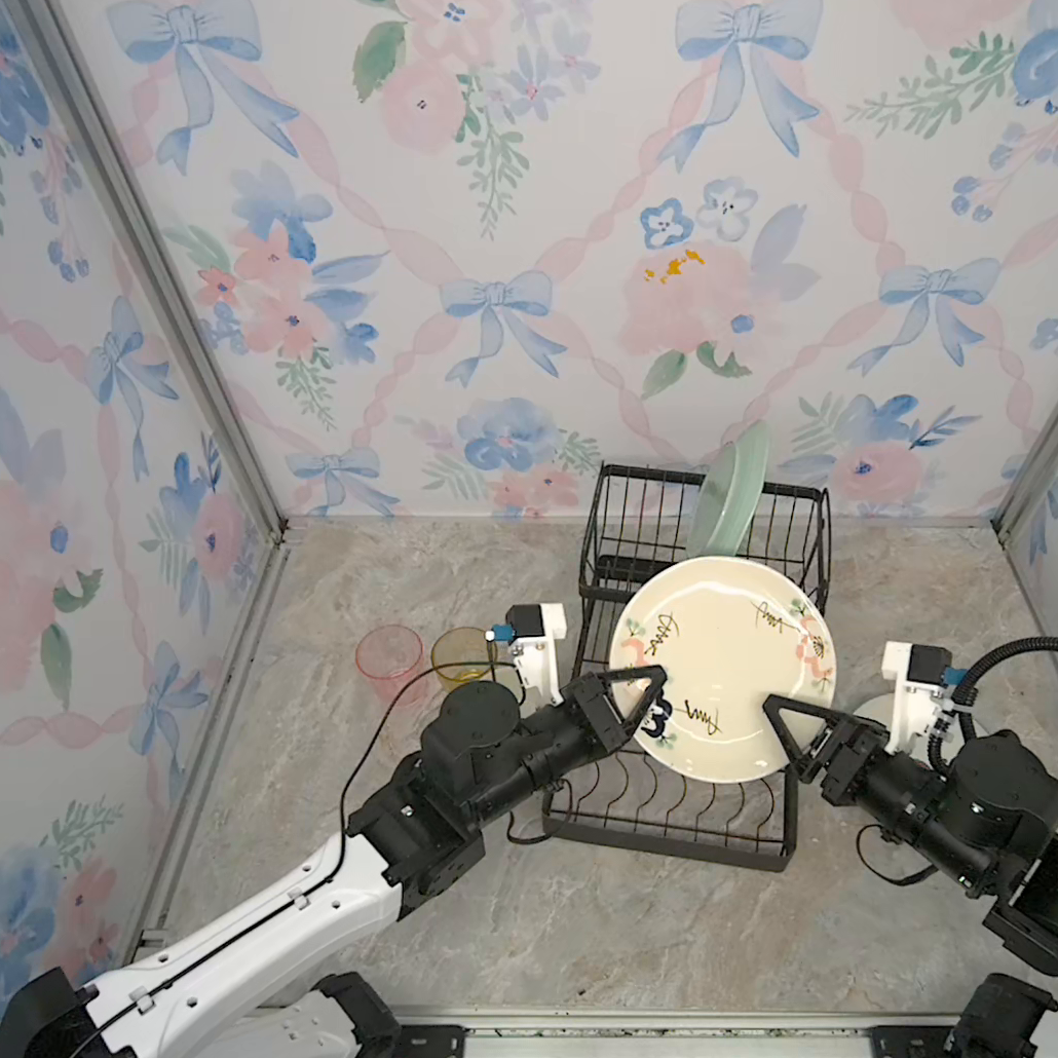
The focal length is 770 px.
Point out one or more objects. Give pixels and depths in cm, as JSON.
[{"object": "pink glass cup", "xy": [379, 650], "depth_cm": 96.6}]
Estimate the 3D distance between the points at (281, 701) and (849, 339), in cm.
90.0
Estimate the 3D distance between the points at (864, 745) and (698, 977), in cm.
37.6
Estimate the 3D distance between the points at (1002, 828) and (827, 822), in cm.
42.8
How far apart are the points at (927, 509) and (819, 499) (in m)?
0.44
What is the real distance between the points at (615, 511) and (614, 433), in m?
0.25
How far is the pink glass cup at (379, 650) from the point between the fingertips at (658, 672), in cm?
42.9
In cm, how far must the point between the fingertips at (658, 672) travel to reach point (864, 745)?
18.7
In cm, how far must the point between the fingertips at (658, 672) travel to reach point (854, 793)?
19.1
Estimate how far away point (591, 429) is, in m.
1.13
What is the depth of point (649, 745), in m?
0.66
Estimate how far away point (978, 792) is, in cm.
49.9
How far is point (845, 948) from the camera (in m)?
0.83
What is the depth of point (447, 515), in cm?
125.8
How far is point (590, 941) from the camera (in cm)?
82.9
